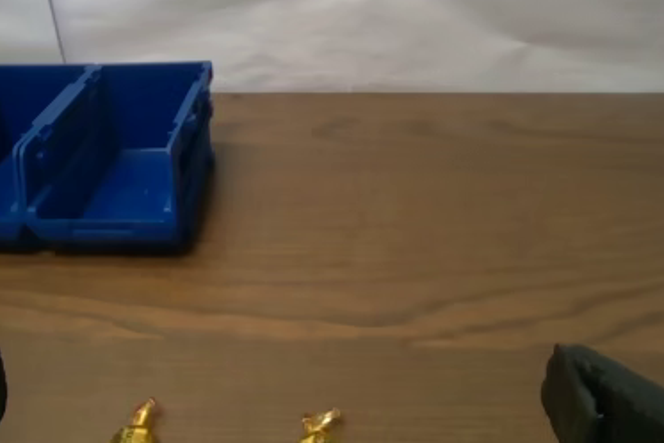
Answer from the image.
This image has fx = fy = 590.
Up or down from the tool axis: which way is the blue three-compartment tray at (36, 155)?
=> Down
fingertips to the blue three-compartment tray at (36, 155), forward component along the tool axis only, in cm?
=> 25.6 cm
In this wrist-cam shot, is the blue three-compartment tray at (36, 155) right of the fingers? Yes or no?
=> No
